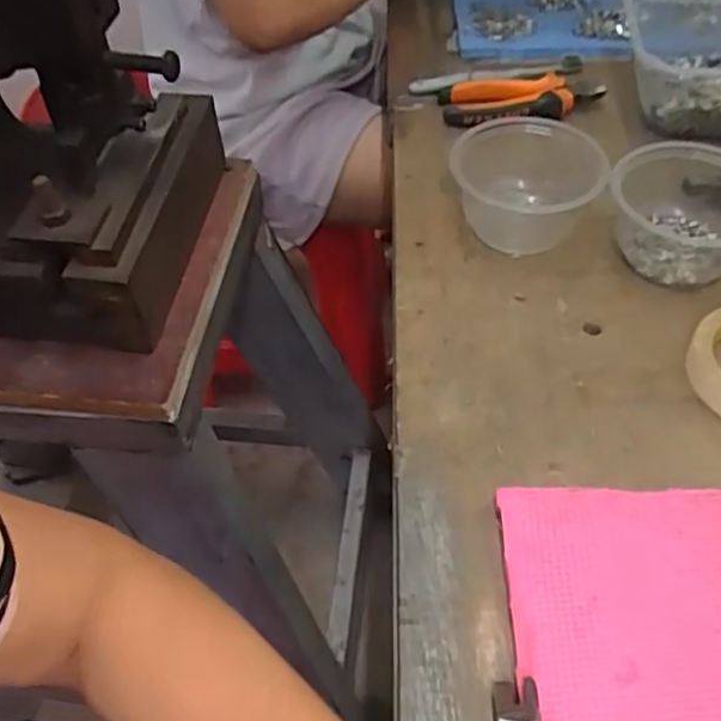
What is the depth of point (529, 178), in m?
0.560
